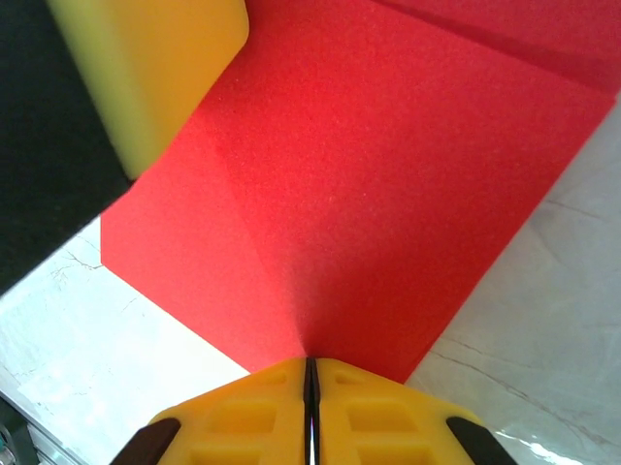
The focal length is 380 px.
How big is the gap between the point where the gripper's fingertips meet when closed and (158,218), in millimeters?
56

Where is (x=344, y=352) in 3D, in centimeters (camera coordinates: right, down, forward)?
(0.9, 2.6, 8.5)

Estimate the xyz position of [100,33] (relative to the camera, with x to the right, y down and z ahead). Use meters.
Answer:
(-0.020, -0.020, 0.038)

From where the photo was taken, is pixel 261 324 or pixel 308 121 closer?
pixel 308 121

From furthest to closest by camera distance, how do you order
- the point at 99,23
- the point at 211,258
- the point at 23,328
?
the point at 23,328 → the point at 211,258 → the point at 99,23

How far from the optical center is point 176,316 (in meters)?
0.112

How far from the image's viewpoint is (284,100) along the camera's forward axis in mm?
69

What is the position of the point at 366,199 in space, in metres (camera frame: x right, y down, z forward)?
(0.011, -0.006, 0.068)

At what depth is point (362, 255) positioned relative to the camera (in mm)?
73

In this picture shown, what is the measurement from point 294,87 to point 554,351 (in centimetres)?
6.3

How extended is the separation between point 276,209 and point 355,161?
0.068ft

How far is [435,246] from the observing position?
0.066 metres

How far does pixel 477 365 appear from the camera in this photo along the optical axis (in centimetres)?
7.0

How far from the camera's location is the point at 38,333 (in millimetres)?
171

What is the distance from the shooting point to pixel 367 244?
0.236ft

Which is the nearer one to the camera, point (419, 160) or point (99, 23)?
point (99, 23)

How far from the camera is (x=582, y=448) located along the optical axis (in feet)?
0.218

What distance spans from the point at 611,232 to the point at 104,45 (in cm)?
6.7

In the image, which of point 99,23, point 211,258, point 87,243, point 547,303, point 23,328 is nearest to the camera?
point 99,23

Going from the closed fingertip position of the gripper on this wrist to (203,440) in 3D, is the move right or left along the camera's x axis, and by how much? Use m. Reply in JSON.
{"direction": "left", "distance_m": 0.017}

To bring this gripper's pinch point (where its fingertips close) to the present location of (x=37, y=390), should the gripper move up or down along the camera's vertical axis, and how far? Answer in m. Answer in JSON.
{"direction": "down", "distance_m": 0.050}

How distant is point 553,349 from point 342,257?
0.039 metres

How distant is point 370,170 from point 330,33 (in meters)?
0.023

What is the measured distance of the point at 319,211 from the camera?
74 millimetres

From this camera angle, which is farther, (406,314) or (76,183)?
(406,314)

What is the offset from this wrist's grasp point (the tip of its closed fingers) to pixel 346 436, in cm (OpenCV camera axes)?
(0.5, -0.4, -3.5)
